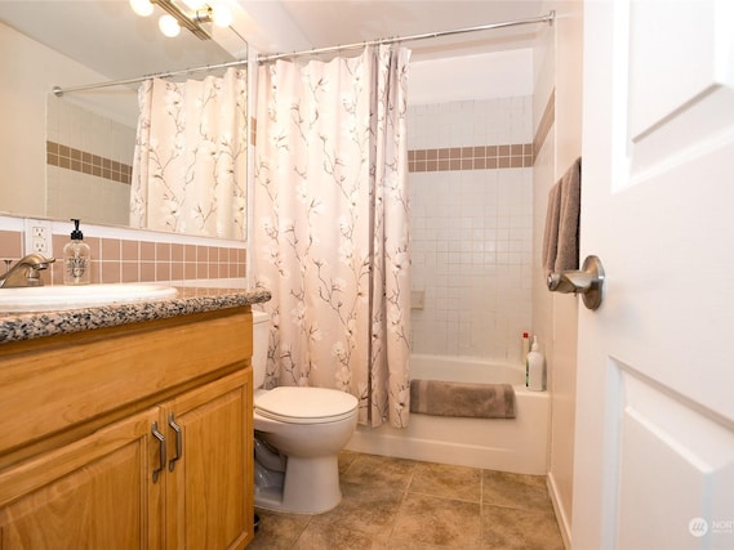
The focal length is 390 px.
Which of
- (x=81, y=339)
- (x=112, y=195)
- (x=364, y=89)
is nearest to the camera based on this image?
(x=81, y=339)

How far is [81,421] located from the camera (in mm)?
716

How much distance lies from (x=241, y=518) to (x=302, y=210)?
1.35 metres

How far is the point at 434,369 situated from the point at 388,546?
1425 mm

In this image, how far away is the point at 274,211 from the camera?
2.06 metres

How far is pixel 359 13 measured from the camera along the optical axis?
2188 mm

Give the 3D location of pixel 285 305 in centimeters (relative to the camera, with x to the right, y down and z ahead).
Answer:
(-43, 16, 204)

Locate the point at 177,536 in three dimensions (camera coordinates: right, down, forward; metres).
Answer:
(-0.45, 0.63, 0.93)

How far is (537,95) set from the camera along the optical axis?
2.30 m

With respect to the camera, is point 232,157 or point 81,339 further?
point 232,157

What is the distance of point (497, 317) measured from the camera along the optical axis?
8.66ft

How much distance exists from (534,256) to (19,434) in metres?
2.46

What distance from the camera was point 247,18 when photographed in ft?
6.11

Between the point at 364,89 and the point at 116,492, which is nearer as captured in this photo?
the point at 116,492

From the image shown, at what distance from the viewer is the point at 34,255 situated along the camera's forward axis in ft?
3.14

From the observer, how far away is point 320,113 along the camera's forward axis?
6.47 feet

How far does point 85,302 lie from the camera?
2.65 feet

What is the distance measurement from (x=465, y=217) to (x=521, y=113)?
758 millimetres

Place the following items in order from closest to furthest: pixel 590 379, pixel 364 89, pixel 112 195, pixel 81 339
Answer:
pixel 590 379 < pixel 81 339 < pixel 112 195 < pixel 364 89

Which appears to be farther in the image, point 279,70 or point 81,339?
point 279,70

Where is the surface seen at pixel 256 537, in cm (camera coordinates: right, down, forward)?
(-41, 97, 143)

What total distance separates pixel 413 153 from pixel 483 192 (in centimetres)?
57

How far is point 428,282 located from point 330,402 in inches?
55.0
